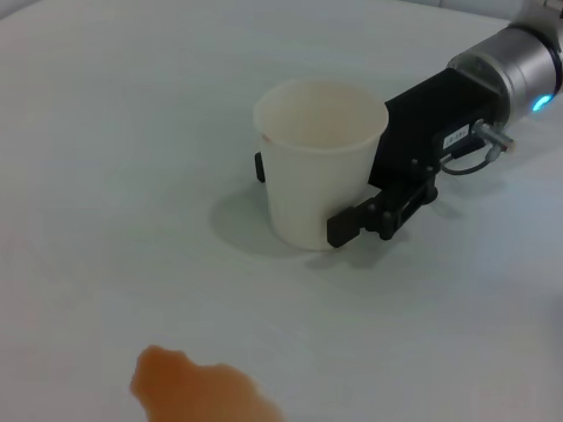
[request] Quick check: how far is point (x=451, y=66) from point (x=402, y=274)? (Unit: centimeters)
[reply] 14.5
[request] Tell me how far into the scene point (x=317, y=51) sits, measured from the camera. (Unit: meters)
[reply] 0.700
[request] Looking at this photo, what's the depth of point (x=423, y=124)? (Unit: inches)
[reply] 16.8
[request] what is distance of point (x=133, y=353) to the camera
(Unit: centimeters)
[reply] 34.0
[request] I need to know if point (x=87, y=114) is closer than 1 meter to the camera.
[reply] Yes
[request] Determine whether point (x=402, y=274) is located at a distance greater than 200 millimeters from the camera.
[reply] Yes
